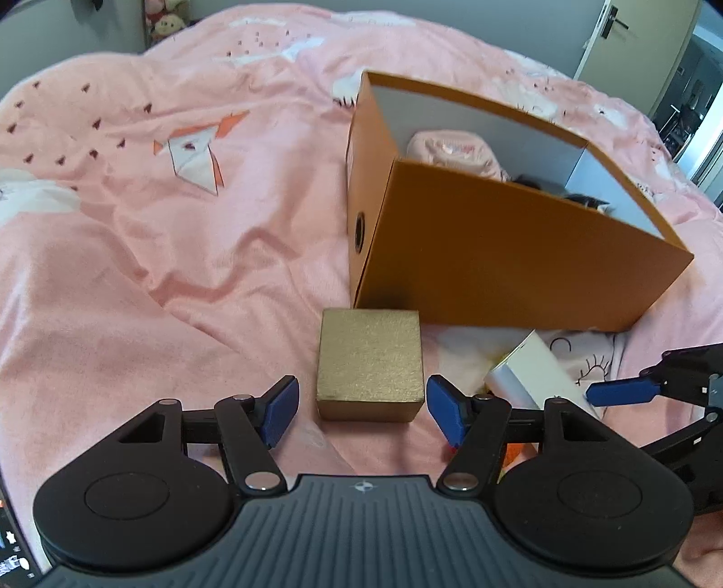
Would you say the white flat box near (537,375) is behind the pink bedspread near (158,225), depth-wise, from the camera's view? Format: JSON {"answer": false}
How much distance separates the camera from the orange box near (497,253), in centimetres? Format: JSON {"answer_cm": 18.6}
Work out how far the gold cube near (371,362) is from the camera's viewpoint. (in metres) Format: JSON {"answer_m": 0.188}
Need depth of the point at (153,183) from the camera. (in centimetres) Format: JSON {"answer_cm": 25.3}
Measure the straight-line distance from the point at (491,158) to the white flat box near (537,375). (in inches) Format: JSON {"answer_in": 9.0}
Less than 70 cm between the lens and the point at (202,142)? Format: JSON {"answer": true}
